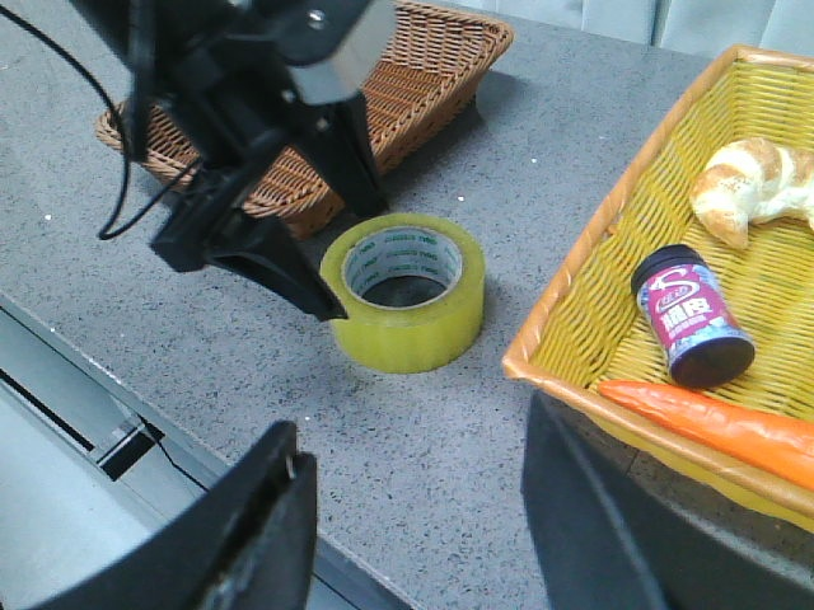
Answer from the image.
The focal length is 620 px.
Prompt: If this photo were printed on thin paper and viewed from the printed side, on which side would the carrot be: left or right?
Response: right

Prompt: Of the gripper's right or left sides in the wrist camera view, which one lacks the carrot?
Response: left

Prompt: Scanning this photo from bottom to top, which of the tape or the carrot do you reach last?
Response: the tape

